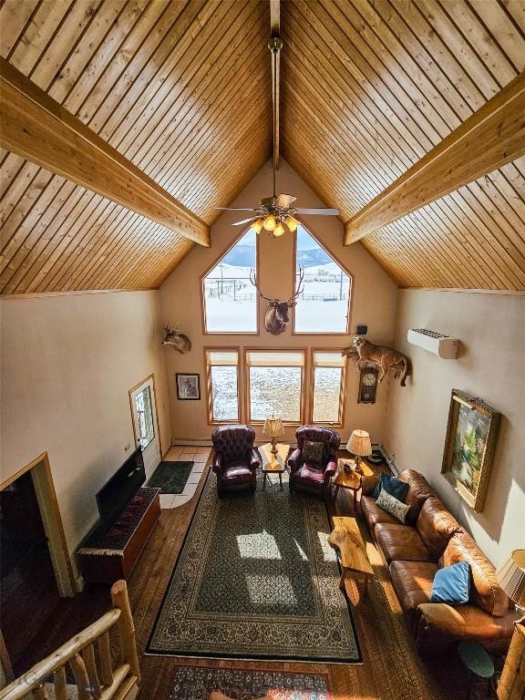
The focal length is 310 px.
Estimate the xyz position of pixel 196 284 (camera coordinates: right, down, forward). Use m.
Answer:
(-1.47, -1.45, 6.97)

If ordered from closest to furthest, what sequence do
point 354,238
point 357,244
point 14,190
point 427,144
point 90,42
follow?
point 90,42 → point 14,190 → point 427,144 → point 354,238 → point 357,244

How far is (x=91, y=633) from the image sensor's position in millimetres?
2182

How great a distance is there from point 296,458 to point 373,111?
546 cm

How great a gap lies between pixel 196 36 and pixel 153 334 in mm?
5081

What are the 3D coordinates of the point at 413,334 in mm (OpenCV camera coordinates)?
(2609, -260, 5414)

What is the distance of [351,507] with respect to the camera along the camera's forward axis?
18.8 feet

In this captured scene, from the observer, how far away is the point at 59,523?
3.77 metres

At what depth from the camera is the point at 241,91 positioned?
3.54 metres

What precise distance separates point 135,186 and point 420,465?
6.04 metres

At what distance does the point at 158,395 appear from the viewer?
695 cm

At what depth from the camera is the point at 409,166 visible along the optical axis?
3.25m

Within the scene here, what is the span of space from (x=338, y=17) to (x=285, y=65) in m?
1.33

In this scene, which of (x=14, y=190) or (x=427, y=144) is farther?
(x=427, y=144)

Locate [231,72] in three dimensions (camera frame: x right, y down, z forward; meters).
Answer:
(-0.31, -2.79, 3.15)

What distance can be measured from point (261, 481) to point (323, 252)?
5026mm

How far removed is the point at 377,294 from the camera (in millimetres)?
6887

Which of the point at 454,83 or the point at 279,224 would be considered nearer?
the point at 454,83

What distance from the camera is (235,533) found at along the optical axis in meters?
5.07

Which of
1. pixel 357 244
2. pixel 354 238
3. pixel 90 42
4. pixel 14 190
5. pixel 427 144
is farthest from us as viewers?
pixel 357 244

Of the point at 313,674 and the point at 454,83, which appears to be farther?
the point at 313,674

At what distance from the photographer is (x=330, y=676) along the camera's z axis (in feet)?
10.6

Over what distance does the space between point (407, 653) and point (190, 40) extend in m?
6.24
